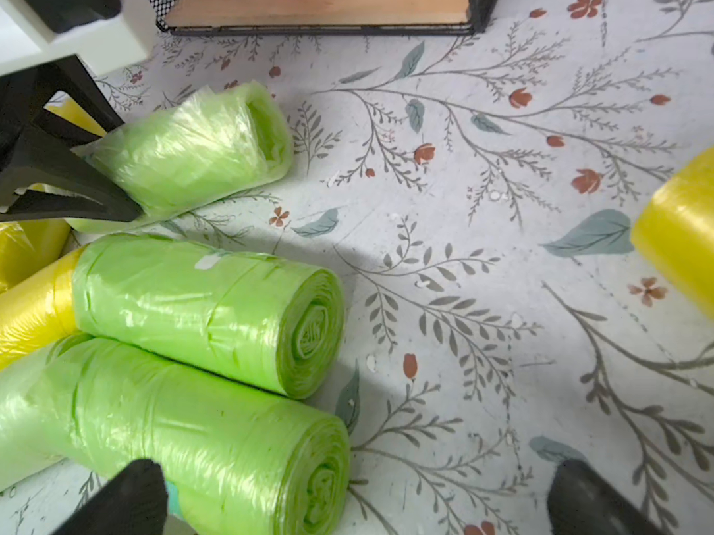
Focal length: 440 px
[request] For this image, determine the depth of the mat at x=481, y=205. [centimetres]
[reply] 20.4
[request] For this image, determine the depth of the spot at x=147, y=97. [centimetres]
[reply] 36.6
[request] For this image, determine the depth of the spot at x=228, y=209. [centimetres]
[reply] 27.2
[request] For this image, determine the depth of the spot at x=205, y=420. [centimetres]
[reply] 16.2
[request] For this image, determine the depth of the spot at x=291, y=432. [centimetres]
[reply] 15.1
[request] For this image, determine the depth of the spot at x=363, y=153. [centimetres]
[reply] 24.5
